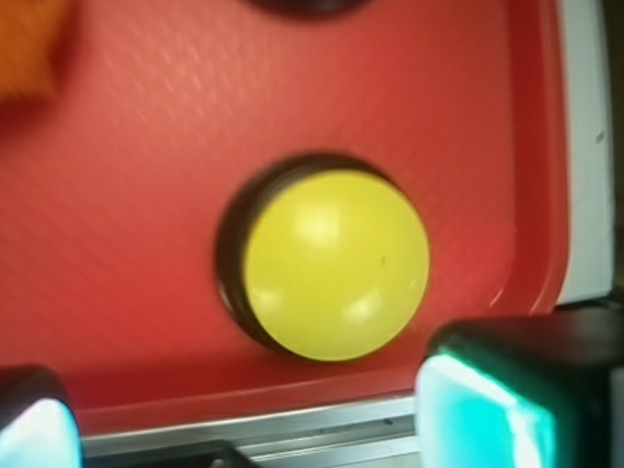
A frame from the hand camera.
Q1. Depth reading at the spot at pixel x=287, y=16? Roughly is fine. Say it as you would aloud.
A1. nineteen centimetres

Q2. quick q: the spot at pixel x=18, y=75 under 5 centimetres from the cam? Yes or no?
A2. no

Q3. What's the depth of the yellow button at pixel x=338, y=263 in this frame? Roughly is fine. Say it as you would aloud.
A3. seventeen centimetres

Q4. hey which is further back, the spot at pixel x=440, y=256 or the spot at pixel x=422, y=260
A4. the spot at pixel x=440, y=256

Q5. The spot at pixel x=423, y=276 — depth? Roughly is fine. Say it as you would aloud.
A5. nineteen centimetres

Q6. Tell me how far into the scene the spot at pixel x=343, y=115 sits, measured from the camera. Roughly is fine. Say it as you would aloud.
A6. twenty centimetres

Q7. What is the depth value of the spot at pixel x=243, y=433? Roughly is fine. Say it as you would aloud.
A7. nineteen centimetres

